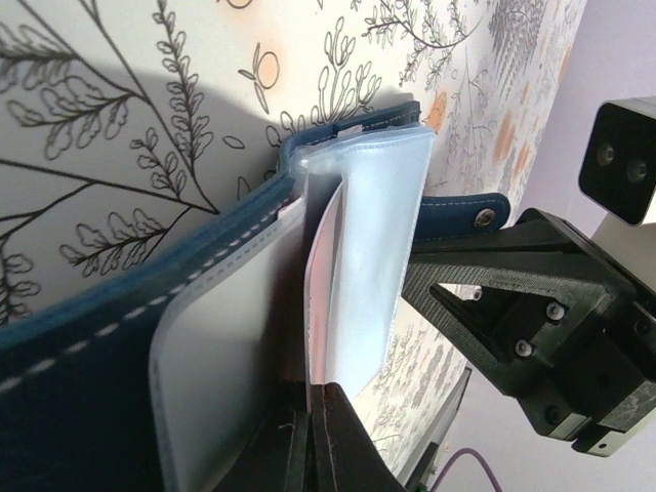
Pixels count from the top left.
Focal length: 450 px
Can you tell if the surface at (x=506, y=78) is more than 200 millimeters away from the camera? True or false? true
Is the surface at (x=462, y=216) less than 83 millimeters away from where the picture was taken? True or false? false
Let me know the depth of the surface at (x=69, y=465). 65 millimeters
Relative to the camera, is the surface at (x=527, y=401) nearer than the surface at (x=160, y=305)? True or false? false
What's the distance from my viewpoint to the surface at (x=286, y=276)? 100 millimeters
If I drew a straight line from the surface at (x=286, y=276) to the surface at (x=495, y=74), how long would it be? 210 millimeters
